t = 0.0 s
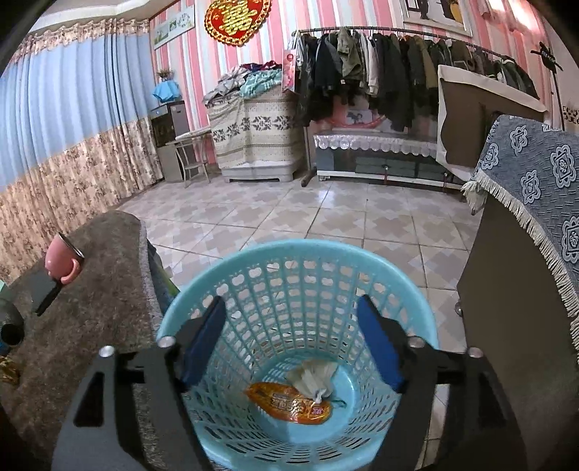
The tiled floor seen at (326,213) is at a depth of 135.7 cm.
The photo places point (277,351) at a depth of 32.6 cm.
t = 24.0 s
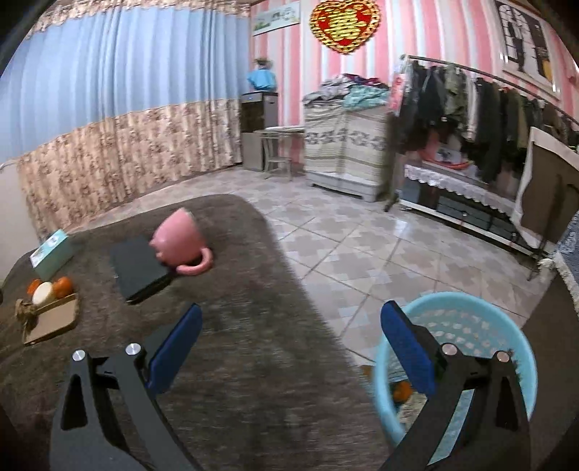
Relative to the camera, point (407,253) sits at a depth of 119.3 cm.
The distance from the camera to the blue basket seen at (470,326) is 23.5 cm.
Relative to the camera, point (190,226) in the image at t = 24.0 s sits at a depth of 28.0 cm.
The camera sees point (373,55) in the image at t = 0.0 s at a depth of 105.6 cm.
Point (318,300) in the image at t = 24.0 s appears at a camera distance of 90.5 cm.
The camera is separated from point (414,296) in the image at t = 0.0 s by 17.3 cm.
